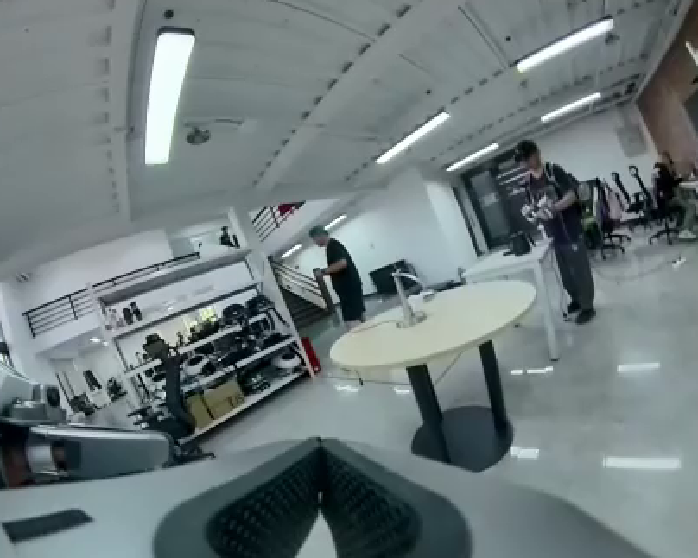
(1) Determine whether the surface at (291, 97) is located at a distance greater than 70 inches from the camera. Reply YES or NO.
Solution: YES
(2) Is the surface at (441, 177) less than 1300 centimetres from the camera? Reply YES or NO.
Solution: YES
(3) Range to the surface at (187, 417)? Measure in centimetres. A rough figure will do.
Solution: 175 centimetres
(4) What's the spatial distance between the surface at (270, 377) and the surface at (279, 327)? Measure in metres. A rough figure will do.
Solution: 0.67 metres
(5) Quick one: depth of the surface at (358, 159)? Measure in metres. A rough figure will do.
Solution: 4.59 metres
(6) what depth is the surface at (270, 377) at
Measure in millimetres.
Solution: 3055 millimetres
